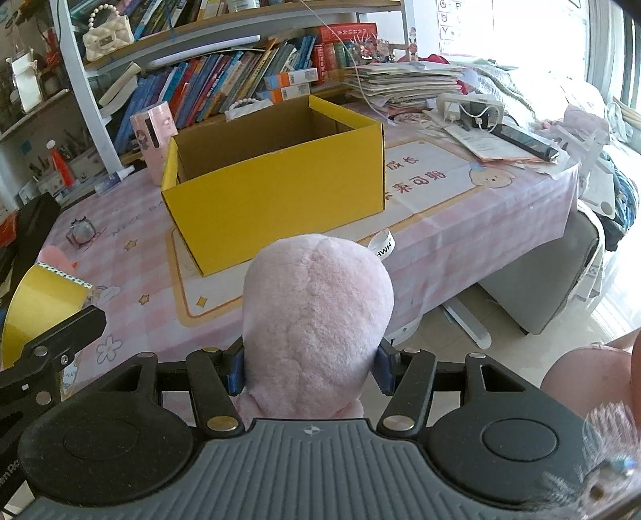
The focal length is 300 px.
[request] How far off is point (322, 81) from whoever took this picture, in mm? Return JSON.
[reply] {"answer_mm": 801}
[request] Tell me how far into the scene point (347, 125) sits, measured from the camera. Use mm. Return JSON.
[reply] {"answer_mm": 363}
[request] Let me know how far beyond point (176, 173) point (505, 45) sits along the viewing direction. Use mm. Return JSON.
[reply] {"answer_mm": 790}
[request] the depth at point (165, 236), in mm? Return JSON.
[reply] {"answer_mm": 419}
